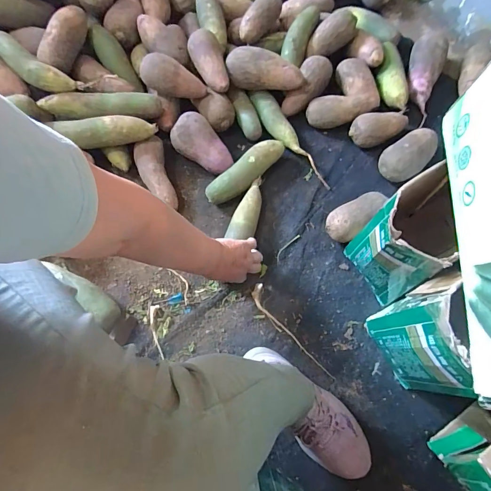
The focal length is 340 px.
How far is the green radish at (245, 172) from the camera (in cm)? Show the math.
Edges: (209, 202), (279, 141)
Physical size ≈ 20.0 cm
Apparent size = √((279 − 209)² + (202 − 141)²) = 93 px
Distance from the camera = focal length × physical size ÷ apparent size = 340 × 20.0 ÷ 93 = 73.1 cm
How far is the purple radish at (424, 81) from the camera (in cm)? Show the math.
Edges: (447, 41), (419, 127)
Physical size ≈ 20.9 cm
Apparent size = √((447 − 419)² + (127 − 41)²) = 90 px
Distance from the camera = focal length × physical size ÷ apparent size = 340 × 20.9 ÷ 90 = 79.0 cm
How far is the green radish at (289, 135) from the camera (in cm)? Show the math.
Edges: (265, 91), (328, 189)
Physical size ≈ 26.1 cm
Apparent size = √((328 − 265)² + (189 − 91)²) = 117 px
Distance from the camera = focal length × physical size ÷ apparent size = 340 × 26.1 ÷ 117 = 75.8 cm
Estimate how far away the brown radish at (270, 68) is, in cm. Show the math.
Edges: (226, 67), (299, 69)
Physical size ≈ 16.3 cm
Apparent size = √((299 − 226)² + (69 − 67)²) = 73 px
Distance from the camera = focal length × physical size ÷ apparent size = 340 × 16.3 ÷ 73 = 75.9 cm
